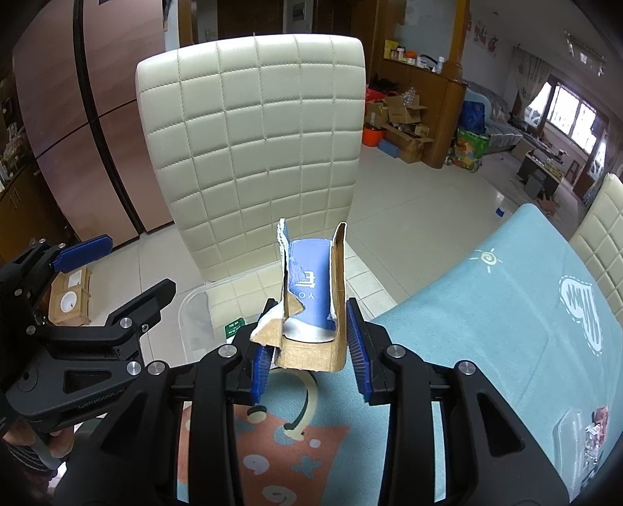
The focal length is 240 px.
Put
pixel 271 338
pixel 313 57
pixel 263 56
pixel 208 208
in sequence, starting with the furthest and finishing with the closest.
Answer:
pixel 208 208
pixel 313 57
pixel 263 56
pixel 271 338

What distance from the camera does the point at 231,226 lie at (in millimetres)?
464

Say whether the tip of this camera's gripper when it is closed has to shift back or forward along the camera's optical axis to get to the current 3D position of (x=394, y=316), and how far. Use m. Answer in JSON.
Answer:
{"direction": "forward", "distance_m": 0.067}

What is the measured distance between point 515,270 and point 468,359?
15.7 cm

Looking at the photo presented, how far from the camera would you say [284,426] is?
12.9 centimetres

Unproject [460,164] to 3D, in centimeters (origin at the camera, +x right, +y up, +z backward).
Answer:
(151.1, 87.1, -199.1)

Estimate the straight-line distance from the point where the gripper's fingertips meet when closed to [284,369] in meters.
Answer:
0.067

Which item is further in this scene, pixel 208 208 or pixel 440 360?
pixel 208 208

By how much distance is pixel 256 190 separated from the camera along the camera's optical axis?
1.425 feet

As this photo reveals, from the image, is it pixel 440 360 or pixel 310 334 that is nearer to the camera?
pixel 310 334

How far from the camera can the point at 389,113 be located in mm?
1800

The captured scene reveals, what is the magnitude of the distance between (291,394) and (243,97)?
0.389 meters

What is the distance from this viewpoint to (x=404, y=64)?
1606 mm

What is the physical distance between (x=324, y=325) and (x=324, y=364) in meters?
0.017

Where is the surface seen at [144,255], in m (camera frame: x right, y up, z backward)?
(-0.965, -0.035, -1.147)

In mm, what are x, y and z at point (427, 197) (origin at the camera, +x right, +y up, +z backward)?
(868, 393, -1616)

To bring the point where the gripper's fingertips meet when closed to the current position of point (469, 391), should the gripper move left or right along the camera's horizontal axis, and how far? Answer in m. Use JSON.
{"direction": "right", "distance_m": 0.046}

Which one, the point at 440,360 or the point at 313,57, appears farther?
the point at 313,57

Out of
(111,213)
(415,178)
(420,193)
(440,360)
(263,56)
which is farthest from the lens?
(415,178)

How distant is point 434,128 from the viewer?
67.23 inches

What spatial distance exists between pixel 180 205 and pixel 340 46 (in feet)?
1.305

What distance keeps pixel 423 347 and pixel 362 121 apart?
1.347 ft

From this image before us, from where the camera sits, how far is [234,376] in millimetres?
68

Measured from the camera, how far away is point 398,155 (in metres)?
1.968

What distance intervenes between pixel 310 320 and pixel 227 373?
0.139 feet

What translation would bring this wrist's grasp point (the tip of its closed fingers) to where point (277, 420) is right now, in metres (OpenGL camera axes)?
(-0.024, -0.080, -0.003)

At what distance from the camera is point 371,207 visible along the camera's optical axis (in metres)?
1.487
